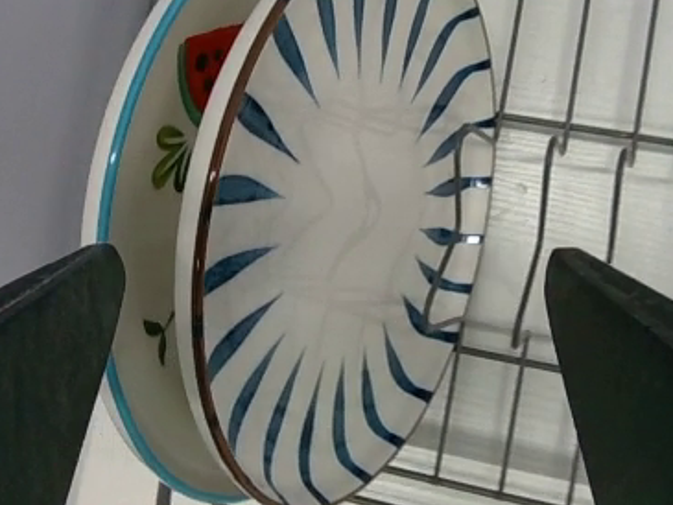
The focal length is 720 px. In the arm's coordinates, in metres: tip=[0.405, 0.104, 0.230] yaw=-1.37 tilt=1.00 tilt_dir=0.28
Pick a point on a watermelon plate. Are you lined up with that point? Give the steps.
Watermelon plate: at (174, 94)
Going straight down, the gripper lands at: (386, 260)
Offset right in the image ≈ -0.045 m
Offset up in the image ≈ 0.042 m
Image right, in the arm's axes = (cos(yaw), sin(yaw)) = (cos(-1.37), sin(-1.37)) = (0.199, -0.980)
Image up, in the arm's axes = (-sin(yaw), cos(yaw)) = (0.980, 0.199)
Move = offset right × image right + offset up × image up = -0.045 × (0.199, -0.980) + 0.042 × (0.980, 0.199) = (0.032, 0.052) m
Goal = tip + move = (0.405, 0.104) + (0.032, 0.052) = (0.437, 0.156) m
Length of the move = √(0.032² + 0.052²) = 0.061 m
Lined up (within 0.02 m)? 0.061 ≥ 0.02, so no
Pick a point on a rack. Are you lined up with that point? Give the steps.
Rack: at (644, 142)
Going straight down, the gripper lands at: (386, 260)
Offset right in the image ≈ 0.117 m
Offset up in the image ≈ 0.057 m
Image right, in the arm's axes = (cos(yaw), sin(yaw)) = (cos(-1.37), sin(-1.37)) = (0.199, -0.980)
Image up, in the arm's axes = (-sin(yaw), cos(yaw)) = (0.980, 0.199)
Move = offset right × image right + offset up × image up = 0.117 × (0.199, -0.980) + 0.057 × (0.980, 0.199) = (0.079, -0.103) m
Goal = tip + move = (0.405, 0.104) + (0.079, -0.103) = (0.484, 0.001) m
Length of the move = √(0.079² + (-0.103)²) = 0.130 m
Lined up (within 0.02 m)? 0.130 ≥ 0.02, so no
